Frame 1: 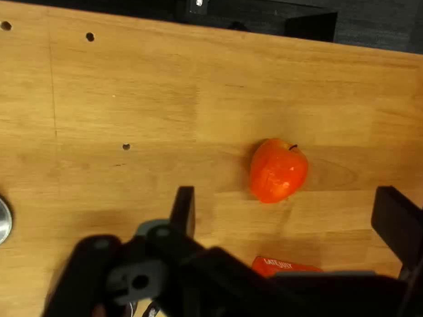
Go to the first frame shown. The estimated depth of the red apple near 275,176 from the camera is 0.419 m.
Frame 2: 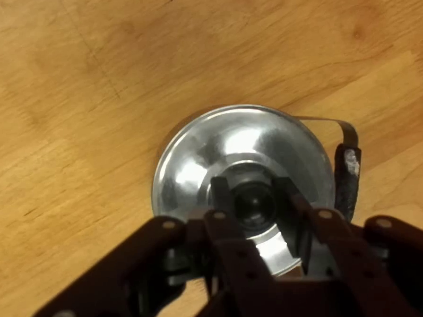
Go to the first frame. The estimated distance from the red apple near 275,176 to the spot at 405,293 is 0.341 m.
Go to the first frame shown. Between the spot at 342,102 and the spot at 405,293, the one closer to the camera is the spot at 405,293.
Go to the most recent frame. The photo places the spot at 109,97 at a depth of 0.255 m.
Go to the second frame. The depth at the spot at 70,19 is 0.237 m.
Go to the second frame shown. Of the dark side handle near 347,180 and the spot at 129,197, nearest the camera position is the dark side handle near 347,180.
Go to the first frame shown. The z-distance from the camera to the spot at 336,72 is 0.457 m.
